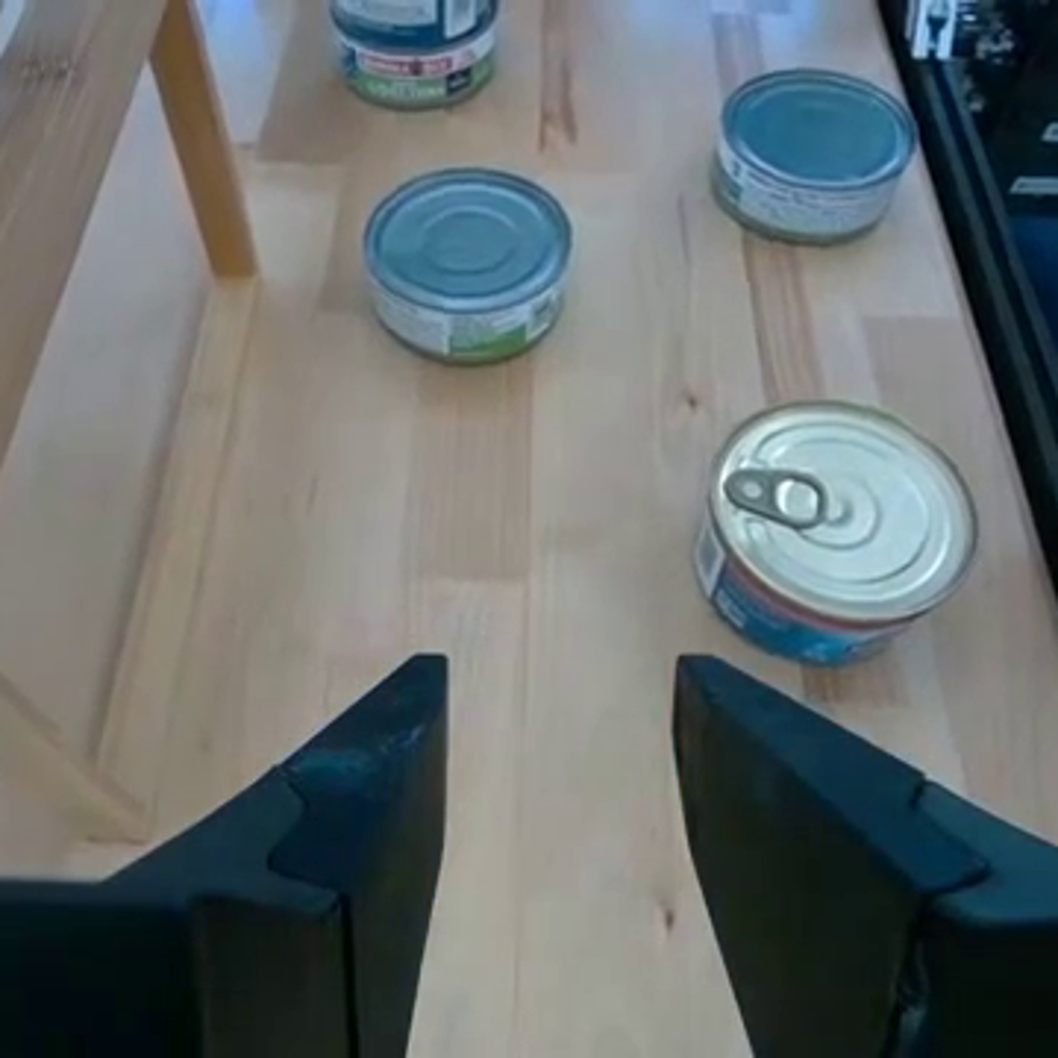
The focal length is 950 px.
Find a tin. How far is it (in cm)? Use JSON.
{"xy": [839, 533], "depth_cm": 30.6}
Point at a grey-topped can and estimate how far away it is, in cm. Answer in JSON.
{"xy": [812, 160], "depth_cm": 41.5}
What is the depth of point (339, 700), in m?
0.320
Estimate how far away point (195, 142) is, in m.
0.359
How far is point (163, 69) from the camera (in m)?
0.332
